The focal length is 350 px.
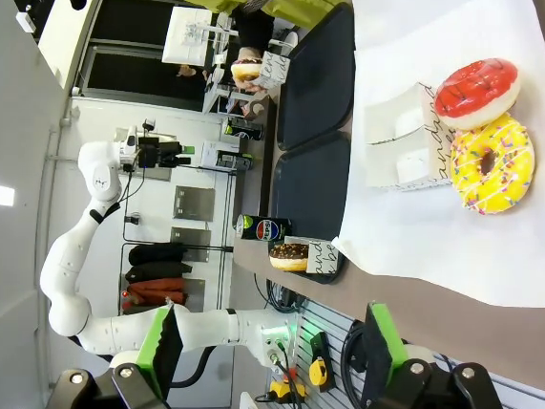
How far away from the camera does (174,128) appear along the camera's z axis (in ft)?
10.894

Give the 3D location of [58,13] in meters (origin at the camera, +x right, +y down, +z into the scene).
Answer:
(-2.191, -2.000, 2.702)

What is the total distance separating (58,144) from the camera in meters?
2.950

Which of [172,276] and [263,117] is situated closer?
[263,117]

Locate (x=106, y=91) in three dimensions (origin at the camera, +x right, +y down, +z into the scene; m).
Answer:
(-1.709, -1.184, 3.165)

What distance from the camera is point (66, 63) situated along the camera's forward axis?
2.761 meters

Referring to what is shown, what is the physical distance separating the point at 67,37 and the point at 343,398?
3.690 meters

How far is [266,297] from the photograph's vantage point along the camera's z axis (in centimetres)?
116.9

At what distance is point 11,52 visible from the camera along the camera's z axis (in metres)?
1.601

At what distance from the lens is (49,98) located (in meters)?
2.437

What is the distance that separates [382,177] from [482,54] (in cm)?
18.7

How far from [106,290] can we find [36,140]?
159.7 cm

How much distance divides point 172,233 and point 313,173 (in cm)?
282.0

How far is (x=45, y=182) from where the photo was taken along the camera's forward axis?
2.730 metres

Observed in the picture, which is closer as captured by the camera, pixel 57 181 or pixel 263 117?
pixel 263 117

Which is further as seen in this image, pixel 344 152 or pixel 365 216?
pixel 344 152

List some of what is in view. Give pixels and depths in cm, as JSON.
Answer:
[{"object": "red donut", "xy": [477, 93], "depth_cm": 24.9}]

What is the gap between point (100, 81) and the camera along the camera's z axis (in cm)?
315.2
